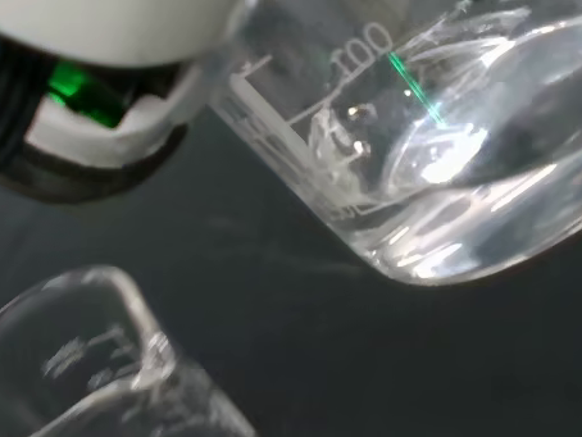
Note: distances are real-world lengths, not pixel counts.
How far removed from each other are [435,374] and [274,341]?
76mm

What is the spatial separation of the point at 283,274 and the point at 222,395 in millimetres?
67

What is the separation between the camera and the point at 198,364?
1.116ft

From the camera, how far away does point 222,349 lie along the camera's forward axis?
34.0cm

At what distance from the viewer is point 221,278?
379 millimetres

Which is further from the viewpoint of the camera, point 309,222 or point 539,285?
point 309,222

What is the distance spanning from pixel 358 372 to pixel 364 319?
0.087 feet

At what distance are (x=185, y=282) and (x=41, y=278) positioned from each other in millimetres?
114

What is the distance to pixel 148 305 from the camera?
38.8cm

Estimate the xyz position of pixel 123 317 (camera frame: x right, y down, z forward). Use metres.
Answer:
(-0.081, 0.048, 0.373)

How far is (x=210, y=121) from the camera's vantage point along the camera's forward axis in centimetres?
50.9

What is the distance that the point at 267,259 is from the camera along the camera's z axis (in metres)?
0.38

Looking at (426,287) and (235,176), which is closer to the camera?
(426,287)

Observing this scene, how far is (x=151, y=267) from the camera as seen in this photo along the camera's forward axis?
16.28 inches

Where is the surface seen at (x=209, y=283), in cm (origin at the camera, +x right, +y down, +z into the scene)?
(-4.0, 3.2, 38.0)

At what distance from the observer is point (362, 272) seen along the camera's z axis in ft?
1.11

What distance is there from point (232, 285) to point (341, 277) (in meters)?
0.06

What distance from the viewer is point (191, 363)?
1.116 ft

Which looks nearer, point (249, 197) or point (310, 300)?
point (310, 300)

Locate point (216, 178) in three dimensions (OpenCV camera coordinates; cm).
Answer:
(-4.3, -2.3, 45.3)

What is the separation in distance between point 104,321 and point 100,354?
0.87 inches
